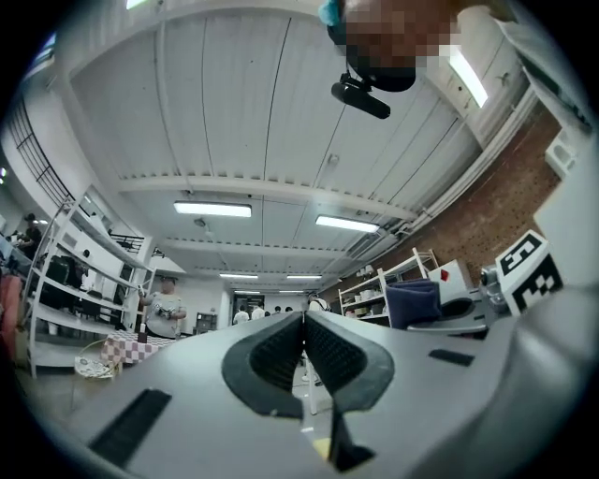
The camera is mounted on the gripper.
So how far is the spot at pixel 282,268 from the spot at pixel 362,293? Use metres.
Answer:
2.76 m
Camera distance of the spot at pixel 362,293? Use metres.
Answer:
3.38 m
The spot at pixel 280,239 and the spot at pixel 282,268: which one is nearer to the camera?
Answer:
the spot at pixel 280,239
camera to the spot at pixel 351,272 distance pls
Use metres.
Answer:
4.88 m
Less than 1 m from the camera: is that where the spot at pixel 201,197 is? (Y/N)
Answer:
N
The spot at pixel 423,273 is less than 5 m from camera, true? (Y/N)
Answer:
Y
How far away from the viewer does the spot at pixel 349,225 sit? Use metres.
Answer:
2.33 m
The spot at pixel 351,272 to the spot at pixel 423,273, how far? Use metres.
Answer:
3.03 m
